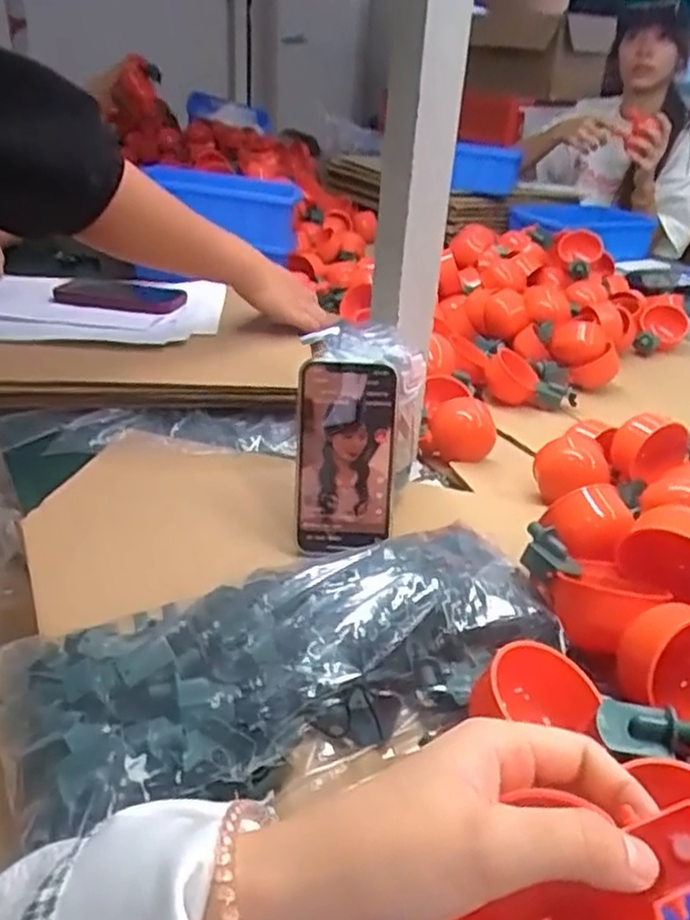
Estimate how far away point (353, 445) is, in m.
0.53
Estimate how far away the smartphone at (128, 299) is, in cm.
91.4
